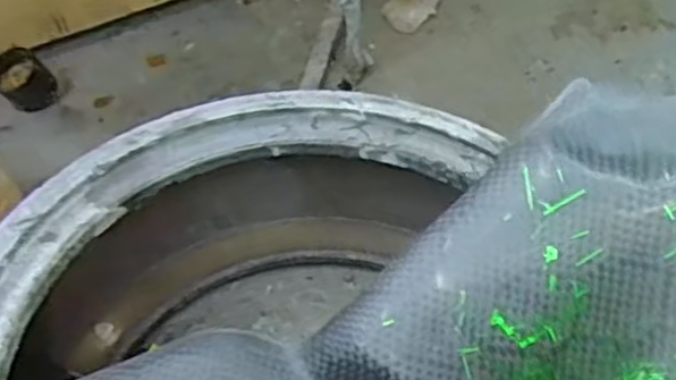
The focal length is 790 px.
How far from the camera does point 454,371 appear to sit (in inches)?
7.54

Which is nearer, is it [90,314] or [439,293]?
[439,293]

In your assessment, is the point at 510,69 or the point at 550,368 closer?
the point at 550,368

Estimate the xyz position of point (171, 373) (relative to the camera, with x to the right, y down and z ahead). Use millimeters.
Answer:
(-43, 48, 204)

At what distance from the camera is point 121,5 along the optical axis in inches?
43.66

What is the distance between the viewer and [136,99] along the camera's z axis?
3.524 ft

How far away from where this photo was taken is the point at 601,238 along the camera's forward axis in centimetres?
18.9

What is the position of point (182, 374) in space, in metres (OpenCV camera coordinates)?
(-0.040, 0.048, 0.203)

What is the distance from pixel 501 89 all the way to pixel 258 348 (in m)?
0.929

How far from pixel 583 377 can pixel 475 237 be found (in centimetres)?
4.4

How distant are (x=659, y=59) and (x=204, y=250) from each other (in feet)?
2.264

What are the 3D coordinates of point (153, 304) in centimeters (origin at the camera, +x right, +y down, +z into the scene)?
(-19.7, 12.3, 84.8)

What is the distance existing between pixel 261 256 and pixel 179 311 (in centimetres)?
10.7

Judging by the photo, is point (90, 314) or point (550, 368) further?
point (90, 314)

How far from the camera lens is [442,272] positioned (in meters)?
0.196

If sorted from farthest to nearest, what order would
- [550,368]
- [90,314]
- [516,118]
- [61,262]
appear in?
1. [516,118]
2. [90,314]
3. [61,262]
4. [550,368]

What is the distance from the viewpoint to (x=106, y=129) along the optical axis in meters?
1.046

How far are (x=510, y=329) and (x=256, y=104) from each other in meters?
0.570

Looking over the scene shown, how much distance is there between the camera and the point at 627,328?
0.613ft

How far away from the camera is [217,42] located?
1.117 meters

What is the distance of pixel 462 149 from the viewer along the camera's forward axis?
0.704 metres

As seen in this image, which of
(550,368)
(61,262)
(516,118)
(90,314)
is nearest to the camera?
(550,368)

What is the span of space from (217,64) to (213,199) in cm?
29.0
